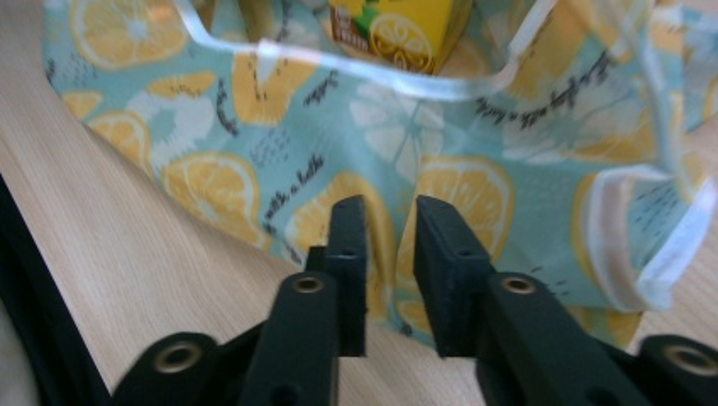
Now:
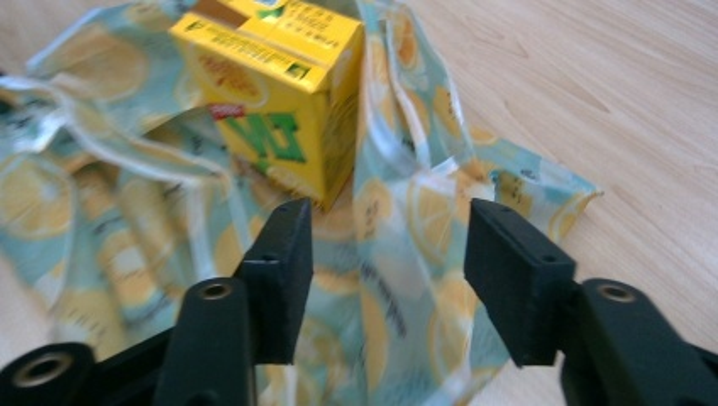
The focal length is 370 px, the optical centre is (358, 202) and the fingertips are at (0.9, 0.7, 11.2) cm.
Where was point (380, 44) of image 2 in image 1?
out of view
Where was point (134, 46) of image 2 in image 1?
out of view
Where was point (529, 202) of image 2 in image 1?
[689, 54]
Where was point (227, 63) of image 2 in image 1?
out of view
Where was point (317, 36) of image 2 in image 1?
out of view
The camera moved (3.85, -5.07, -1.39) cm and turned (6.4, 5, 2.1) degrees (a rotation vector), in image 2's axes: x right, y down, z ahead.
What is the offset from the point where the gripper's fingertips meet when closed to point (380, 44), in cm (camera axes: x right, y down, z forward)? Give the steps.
In image 1: out of view, so can't triangulate
Depth by eye ~ 15.8 cm
Right of the camera = (x - centre x) * depth / focal length = (380 - 358) * 15.8 / 370 = 0.9 cm
Down from the camera = (y - centre y) * depth / focal length = (44 - 202) * 15.8 / 370 = -6.7 cm
Offset = (right, down, depth) - fingertips = (0.9, -6.7, 15.8) - (0.9, 0.7, 11.2) = (0.0, -7.4, 4.6) cm
Is that point where the fingertips would close? no
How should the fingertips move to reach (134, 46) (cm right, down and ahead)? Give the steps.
In image 1: out of view, so can't triangulate
Depth by eye ~ 20.2 cm
Right of the camera ~ -12.4 cm
Down from the camera ~ -8.6 cm
Offset = (right, down, depth) - fingertips = (-12.4, -8.6, 20.2) - (0.9, 0.7, 11.2) = (-13.3, -9.3, 9.0) cm
Is that point where the fingertips would close? no
